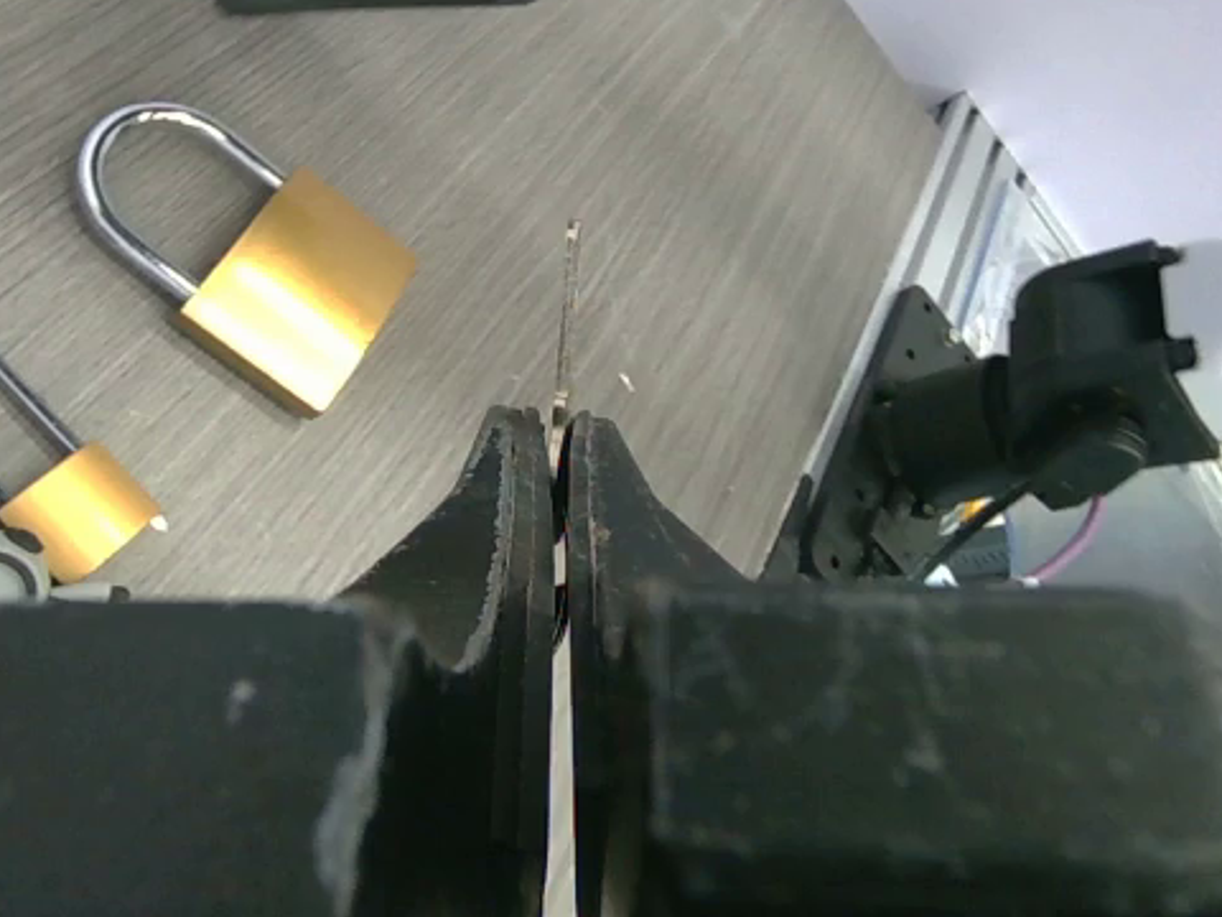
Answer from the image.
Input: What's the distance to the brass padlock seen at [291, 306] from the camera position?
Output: 295 mm
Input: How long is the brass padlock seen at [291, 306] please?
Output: 99 mm
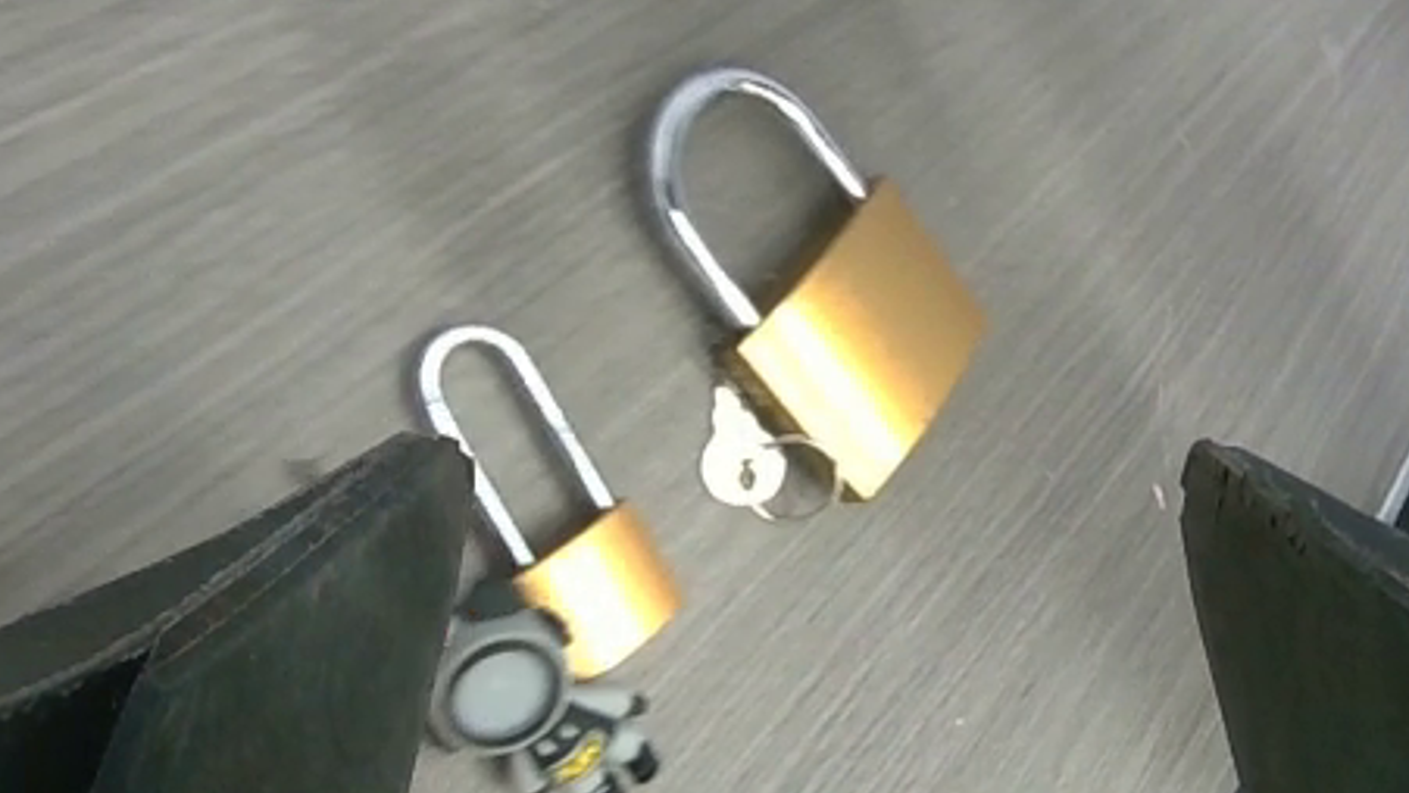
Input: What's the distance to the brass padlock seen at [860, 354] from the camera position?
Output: 289 mm
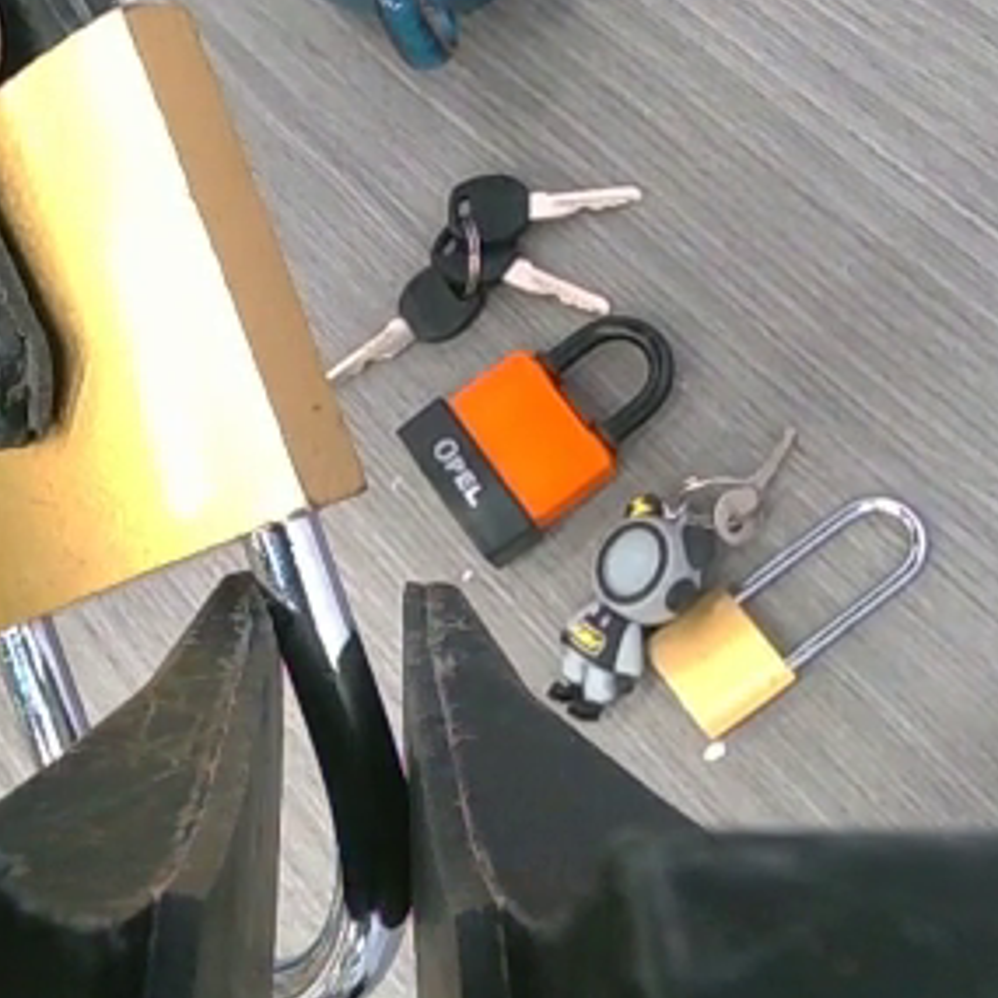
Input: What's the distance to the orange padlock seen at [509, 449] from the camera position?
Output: 358 mm
